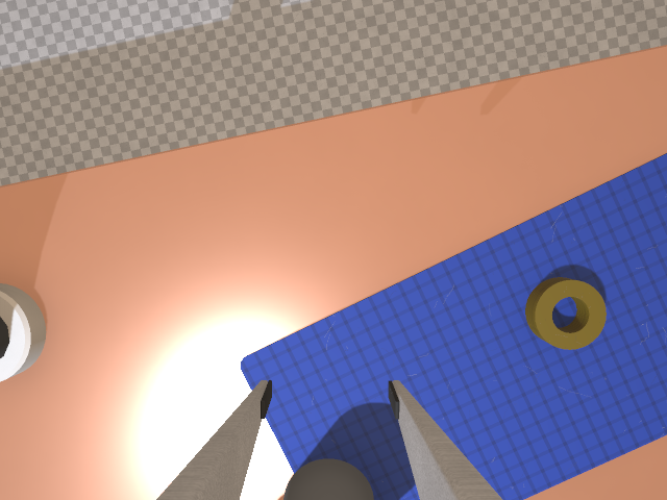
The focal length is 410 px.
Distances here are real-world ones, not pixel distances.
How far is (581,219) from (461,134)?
132 millimetres

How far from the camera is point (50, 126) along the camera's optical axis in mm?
1167

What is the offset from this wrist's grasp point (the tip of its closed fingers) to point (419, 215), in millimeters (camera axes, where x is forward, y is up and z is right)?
(217, 86, 80)

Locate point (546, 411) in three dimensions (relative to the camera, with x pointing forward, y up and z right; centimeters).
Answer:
(38.5, -15.1, 19.8)

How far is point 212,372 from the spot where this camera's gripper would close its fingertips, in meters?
0.263

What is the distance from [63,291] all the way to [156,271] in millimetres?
91

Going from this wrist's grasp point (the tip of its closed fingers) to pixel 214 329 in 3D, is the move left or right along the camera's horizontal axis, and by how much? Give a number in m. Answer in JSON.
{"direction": "left", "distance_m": 0.111}

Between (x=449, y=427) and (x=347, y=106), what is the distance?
0.952 metres

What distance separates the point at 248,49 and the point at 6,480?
1081 millimetres

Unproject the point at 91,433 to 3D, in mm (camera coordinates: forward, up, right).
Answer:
(396, -176, -232)

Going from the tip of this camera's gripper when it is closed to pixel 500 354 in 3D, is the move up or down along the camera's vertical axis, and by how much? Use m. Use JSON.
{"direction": "down", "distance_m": 0.043}

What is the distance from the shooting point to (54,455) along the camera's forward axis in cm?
39.8

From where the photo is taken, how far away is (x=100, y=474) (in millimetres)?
398

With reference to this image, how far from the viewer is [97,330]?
1.277 ft

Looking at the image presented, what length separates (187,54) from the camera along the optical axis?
1.149 meters

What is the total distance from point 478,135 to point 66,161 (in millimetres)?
1205

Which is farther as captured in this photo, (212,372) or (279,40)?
(279,40)

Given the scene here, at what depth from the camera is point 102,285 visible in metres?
0.387

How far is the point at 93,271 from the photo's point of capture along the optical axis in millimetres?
386

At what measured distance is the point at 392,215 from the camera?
0.378 meters

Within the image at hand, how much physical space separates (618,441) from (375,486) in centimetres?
23.1

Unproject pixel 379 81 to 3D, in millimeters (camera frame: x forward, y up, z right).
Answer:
(1145, 466, 128)

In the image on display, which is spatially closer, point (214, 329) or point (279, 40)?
point (214, 329)

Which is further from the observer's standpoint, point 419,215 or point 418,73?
point 418,73

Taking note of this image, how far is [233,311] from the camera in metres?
0.386
